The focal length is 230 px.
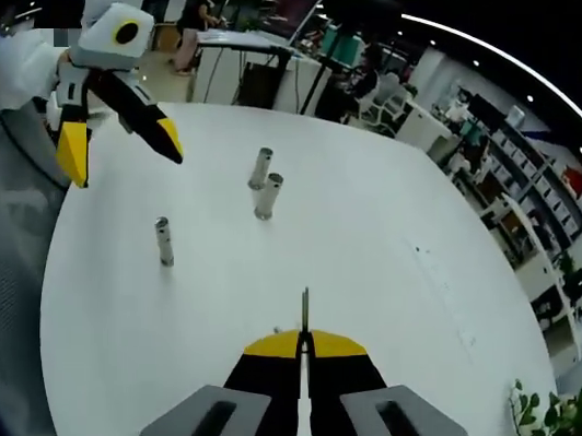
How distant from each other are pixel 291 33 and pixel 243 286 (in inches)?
25.56

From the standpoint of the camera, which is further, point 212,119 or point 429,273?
point 212,119

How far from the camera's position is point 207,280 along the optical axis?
0.231 metres

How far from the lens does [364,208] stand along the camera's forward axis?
0.422m

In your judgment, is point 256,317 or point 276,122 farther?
point 276,122

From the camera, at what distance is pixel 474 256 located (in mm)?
483

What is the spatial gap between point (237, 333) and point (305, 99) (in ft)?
6.405

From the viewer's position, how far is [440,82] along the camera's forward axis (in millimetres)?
3945

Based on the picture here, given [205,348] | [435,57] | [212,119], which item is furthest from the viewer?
[435,57]

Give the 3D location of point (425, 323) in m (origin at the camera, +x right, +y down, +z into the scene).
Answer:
(0.202, 0.157, 0.282)

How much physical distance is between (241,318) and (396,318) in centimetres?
20.8

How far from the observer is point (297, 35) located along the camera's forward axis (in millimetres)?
491

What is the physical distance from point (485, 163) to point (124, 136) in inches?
186.68

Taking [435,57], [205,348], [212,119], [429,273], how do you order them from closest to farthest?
1. [205,348]
2. [429,273]
3. [212,119]
4. [435,57]

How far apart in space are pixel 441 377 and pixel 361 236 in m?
0.263

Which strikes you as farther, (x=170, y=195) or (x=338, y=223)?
(x=338, y=223)

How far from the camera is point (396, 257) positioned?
0.360 metres

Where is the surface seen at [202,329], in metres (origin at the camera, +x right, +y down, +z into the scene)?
(-0.085, 0.106, 0.194)

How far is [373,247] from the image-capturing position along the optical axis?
0.356 meters

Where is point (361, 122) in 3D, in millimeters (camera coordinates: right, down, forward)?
(745, -1021, 2263)

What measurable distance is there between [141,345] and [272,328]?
135mm

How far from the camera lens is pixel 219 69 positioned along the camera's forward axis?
5.553 feet

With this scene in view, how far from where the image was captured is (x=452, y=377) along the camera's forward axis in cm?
22.6
